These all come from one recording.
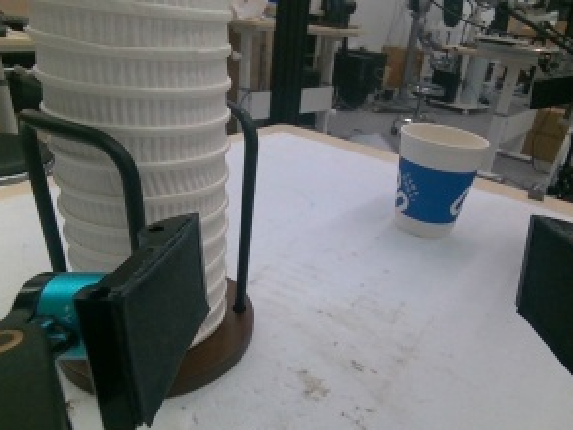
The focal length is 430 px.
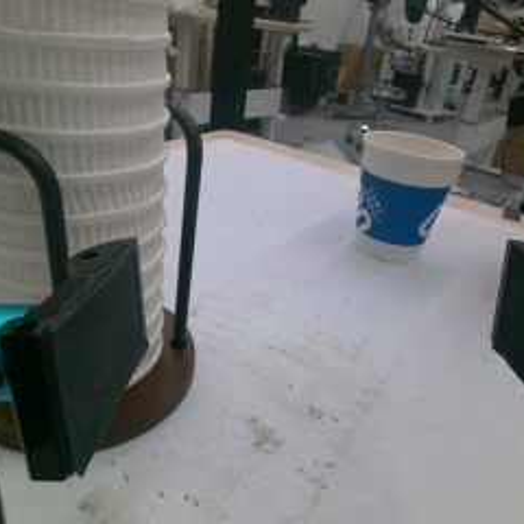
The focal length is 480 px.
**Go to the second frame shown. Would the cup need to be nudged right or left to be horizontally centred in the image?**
left

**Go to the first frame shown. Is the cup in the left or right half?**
right

